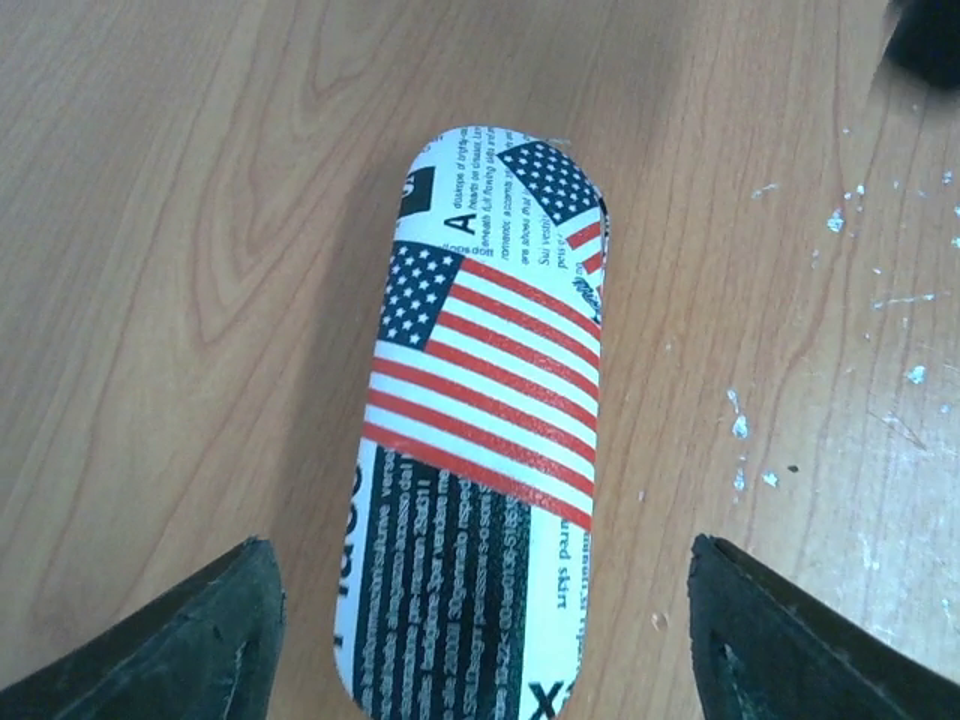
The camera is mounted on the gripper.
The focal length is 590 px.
Q: fingertips to the flag-print case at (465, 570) under 0.081 metres?
A: yes
